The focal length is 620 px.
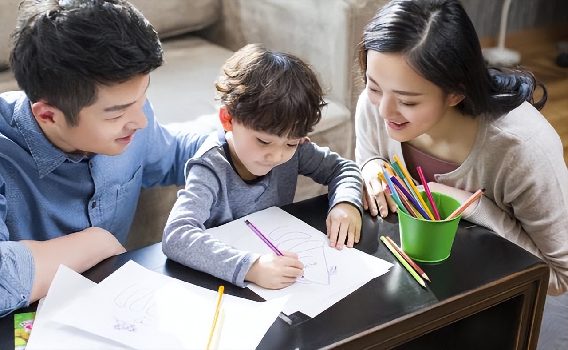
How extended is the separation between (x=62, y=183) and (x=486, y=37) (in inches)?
105

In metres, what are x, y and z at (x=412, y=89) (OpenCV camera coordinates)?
(0.23, -0.15, 1.10)

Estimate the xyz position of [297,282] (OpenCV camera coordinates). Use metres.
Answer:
(0.02, 0.16, 0.92)

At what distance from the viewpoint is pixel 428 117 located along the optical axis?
1.14 metres

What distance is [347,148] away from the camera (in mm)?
1749

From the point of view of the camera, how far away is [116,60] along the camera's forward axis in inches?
36.8

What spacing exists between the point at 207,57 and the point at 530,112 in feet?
3.49

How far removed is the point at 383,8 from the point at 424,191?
37 centimetres

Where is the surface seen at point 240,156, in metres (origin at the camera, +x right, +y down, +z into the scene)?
(-0.08, -0.03, 1.08)

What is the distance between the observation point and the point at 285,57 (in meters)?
1.07

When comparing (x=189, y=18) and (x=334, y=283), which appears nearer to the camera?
(x=334, y=283)

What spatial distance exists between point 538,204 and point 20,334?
3.03 ft

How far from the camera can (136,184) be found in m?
1.29

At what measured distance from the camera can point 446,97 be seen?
1137mm

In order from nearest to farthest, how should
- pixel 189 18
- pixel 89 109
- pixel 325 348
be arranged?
pixel 325 348 < pixel 89 109 < pixel 189 18

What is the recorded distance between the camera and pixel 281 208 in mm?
1119

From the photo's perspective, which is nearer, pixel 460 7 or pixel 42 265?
pixel 42 265

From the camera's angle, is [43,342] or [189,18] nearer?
[43,342]

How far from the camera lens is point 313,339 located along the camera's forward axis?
807 millimetres

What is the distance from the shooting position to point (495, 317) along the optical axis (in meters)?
1.00

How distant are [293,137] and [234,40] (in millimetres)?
1084

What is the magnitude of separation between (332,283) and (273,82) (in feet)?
1.13

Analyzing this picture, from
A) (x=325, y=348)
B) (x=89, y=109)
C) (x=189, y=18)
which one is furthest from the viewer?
(x=189, y=18)
